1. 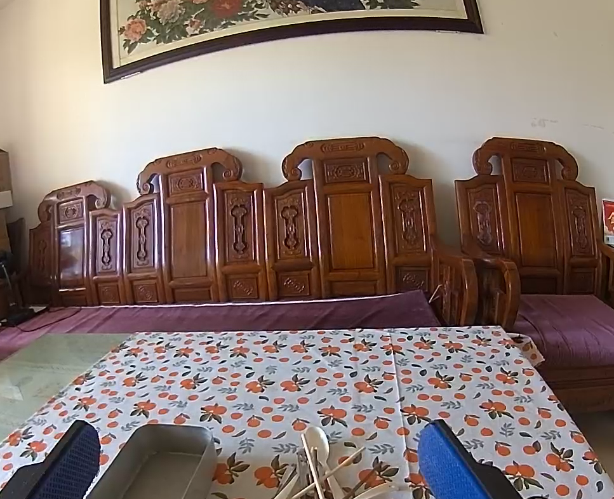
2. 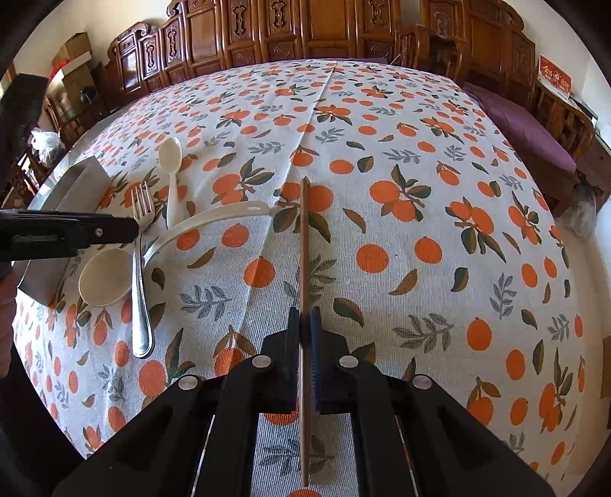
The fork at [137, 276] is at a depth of 0.14 metres.
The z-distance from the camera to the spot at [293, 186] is 0.19 metres.
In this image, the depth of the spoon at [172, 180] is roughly 0.21 metres.
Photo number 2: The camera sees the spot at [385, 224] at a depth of 0.16 metres.
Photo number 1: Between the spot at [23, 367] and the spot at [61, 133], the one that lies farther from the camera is the spot at [61, 133].
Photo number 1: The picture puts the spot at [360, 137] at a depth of 1.62 metres.
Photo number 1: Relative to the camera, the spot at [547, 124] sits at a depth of 1.48 metres.
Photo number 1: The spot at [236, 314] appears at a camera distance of 1.46 metres.
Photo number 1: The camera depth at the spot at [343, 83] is 1.60 metres.
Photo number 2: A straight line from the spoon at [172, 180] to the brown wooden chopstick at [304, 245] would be 0.17 metres long.
